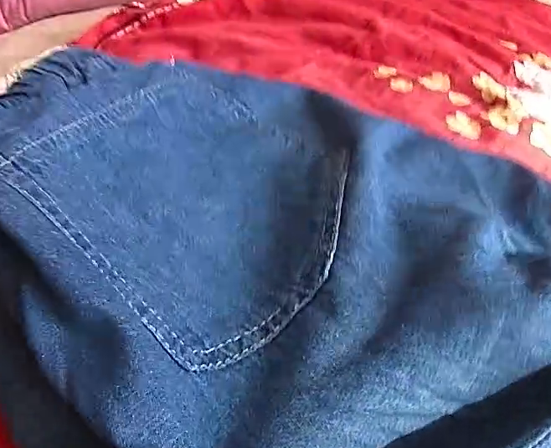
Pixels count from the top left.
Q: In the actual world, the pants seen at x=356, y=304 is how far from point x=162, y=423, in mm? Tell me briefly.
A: The distance is about 67 mm.
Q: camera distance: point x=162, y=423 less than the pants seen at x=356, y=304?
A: yes
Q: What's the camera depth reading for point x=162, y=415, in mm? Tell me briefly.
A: Depth: 111 mm.
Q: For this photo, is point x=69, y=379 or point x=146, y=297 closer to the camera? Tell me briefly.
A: Going with point x=69, y=379.
